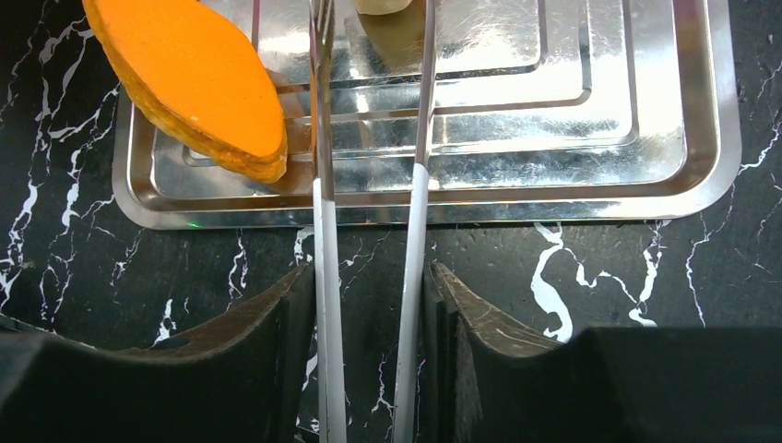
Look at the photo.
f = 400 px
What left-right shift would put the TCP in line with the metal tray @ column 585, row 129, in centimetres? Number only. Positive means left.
-11.3
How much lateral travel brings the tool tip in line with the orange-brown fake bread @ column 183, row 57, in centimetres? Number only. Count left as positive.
9.6
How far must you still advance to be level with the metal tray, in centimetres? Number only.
9.1
